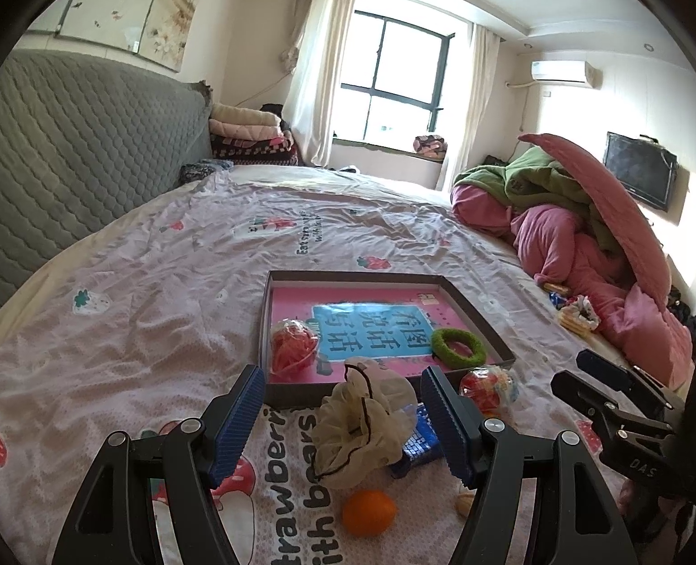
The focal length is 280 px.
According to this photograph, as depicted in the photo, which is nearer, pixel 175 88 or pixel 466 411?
pixel 466 411

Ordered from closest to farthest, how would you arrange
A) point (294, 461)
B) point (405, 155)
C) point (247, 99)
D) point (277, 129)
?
point (294, 461) < point (277, 129) < point (247, 99) < point (405, 155)

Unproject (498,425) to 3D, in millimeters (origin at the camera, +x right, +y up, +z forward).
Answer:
(48, -45, 70)

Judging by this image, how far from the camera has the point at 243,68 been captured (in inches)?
78.98

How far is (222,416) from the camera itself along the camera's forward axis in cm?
7.4

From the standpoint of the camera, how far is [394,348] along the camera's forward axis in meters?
0.341

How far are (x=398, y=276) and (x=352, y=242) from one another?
7.98 inches

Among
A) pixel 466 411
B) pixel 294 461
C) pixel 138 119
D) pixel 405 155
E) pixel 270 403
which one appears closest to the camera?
pixel 466 411

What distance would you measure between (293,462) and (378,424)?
83 mm

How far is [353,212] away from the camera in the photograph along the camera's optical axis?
821 mm

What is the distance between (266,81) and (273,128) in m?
1.045

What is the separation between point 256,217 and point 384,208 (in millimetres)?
447

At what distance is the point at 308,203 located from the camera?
2.814 feet

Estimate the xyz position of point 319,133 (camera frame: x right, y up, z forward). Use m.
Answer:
(-0.270, 1.447, 2.413)

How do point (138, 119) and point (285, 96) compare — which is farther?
point (285, 96)

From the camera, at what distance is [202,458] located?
59 mm

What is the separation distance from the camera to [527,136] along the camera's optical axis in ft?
2.227

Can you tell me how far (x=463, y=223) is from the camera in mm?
1021

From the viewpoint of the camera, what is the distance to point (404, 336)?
368 millimetres

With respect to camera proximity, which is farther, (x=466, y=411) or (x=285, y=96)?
(x=285, y=96)

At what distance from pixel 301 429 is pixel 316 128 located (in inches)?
106.50

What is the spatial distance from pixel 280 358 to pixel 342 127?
354.2cm

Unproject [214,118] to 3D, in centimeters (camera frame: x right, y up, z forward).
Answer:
(-89.9, 113.1, 149.1)
